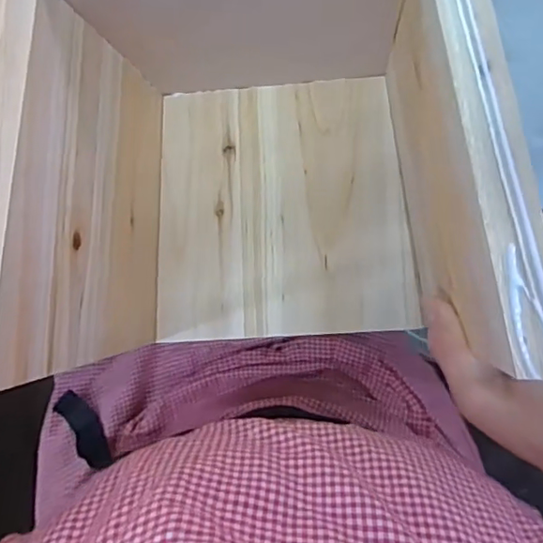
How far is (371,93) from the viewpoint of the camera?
413 mm

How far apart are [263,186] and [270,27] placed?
0.128 meters

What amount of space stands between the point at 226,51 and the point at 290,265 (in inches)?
7.18

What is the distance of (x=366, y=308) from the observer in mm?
423

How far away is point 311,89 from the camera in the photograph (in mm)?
422

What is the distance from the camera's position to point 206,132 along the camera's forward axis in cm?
43.8

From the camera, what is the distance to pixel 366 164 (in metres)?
0.418

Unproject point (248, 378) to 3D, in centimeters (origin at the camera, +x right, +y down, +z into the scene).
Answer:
(-1.9, 9.5, 55.9)

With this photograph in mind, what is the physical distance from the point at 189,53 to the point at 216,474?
0.317 m

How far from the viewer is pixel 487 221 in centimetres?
22.0

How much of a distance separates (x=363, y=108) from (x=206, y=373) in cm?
30.3

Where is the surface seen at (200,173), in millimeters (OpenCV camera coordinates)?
(-56, -84, 439)

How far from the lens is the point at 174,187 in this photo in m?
0.443

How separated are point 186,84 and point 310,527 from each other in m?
0.337

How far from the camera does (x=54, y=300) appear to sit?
0.304 metres

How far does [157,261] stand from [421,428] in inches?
10.79

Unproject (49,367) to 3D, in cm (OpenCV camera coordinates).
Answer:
(-11.2, 4.4, 30.2)

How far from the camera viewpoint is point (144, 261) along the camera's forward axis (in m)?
0.429
